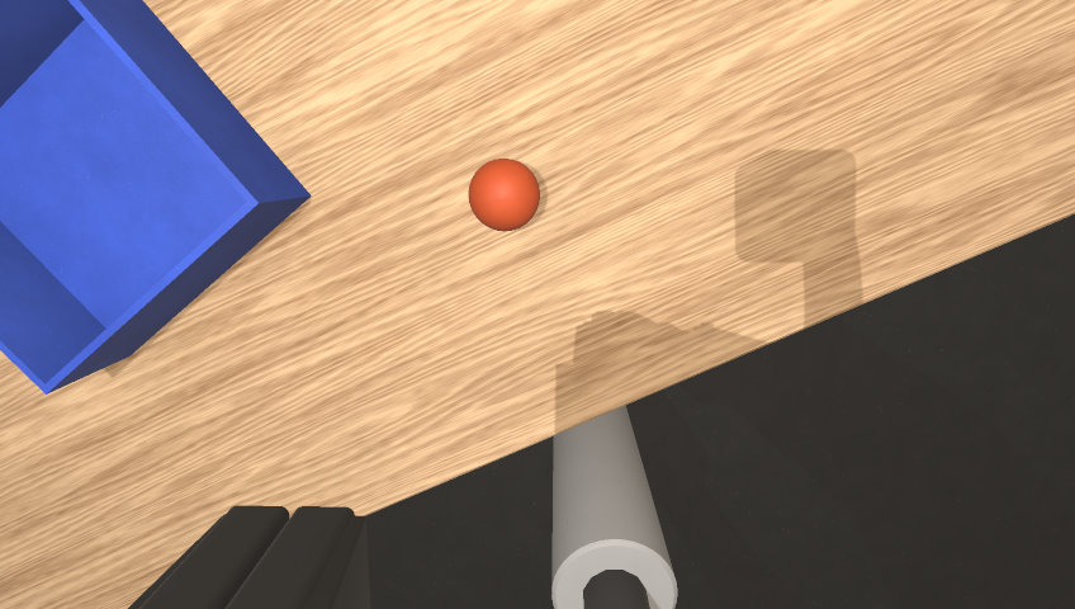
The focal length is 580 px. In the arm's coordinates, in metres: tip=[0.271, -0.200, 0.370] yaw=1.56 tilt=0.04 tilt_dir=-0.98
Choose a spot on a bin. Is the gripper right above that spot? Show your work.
Bin: at (115, 184)
Going straight down, the gripper lands at: (503, 249)
Gap right in the picture ≈ -0.248 m
Gap up in the picture ≈ 0.036 m
Picture right, in the arm's axes = (cos(yaw), sin(yaw)) = (cos(1.56), sin(1.56)) = (0.011, 1.000)
Picture up, in the arm's axes = (-sin(yaw), cos(yaw)) = (-1.000, 0.011)
Move = gap right * picture right + gap up * picture up = -0.248 * (0.011, 1.000) + 0.036 * (-1.000, 0.011) = (-0.039, -0.248) m
New position = tip + move = (0.271, -0.200) + (-0.039, -0.248) = (0.232, -0.448) m
Length of the move = sqrt((-0.039)^2 + (-0.248)^2) = 0.251 m
Lined up (within 0.02 m)? 0.251 >= 0.02, so no
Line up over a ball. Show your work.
Ball: at (503, 194)
Going straight down, the gripper lands at: (503, 249)
Gap right in the picture ≈ 0.004 m
Gap up in the picture ≈ 0.037 m
Picture right, in the arm's axes = (cos(yaw), sin(yaw)) = (cos(1.56), sin(1.56)) = (0.011, 1.000)
Picture up, in the arm's axes = (-sin(yaw), cos(yaw)) = (-1.000, 0.011)
Move = gap right * picture right + gap up * picture up = 0.004 * (0.011, 1.000) + 0.037 * (-1.000, 0.011) = (-0.037, 0.004) m
New position = tip + move = (0.271, -0.200) + (-0.037, 0.004) = (0.234, -0.196) m
Length of the move = sqrt((-0.037)^2 + 0.004^2) = 0.037 m
Lined up before the move (within 0.02 m)? 0.037 >= 0.02, so no
